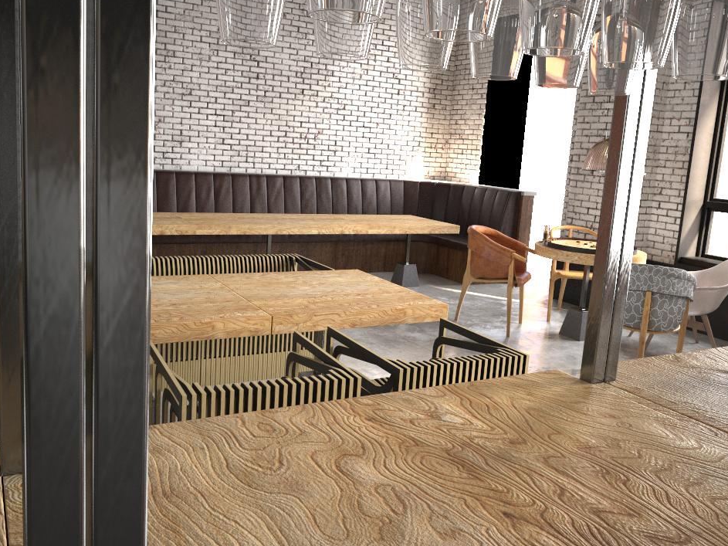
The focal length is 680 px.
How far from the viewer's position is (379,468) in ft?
3.64

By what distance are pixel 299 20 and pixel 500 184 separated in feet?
11.6

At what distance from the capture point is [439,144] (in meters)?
9.92

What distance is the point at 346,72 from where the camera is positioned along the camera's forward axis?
29.5ft

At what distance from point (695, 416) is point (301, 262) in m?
3.71

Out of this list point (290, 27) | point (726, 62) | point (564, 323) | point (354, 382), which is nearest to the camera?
point (726, 62)

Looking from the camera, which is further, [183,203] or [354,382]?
[183,203]

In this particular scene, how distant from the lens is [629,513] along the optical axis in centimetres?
102

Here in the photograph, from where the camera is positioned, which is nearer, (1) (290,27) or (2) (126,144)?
(2) (126,144)

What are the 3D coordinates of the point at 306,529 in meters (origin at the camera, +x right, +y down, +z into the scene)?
(-0.08, 0.34, 0.92)

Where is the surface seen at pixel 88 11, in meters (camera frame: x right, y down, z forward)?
(-0.18, -0.17, 0.45)

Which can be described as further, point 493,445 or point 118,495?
point 493,445

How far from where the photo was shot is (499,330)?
6.20 meters

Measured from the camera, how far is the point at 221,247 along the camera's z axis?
24.8 feet

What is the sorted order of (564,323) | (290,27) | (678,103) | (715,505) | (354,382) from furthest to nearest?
(290,27), (678,103), (564,323), (354,382), (715,505)

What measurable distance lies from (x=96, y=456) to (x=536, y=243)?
19.3 feet

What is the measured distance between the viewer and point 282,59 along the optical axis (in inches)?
335

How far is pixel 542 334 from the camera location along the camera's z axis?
6144mm

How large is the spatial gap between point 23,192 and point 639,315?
4699 millimetres

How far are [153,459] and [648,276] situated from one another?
13.5ft

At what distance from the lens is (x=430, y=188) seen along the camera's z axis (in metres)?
9.19

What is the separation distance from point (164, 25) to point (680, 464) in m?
7.80

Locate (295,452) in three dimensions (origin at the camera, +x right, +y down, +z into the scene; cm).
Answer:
(-11, 30, 114)
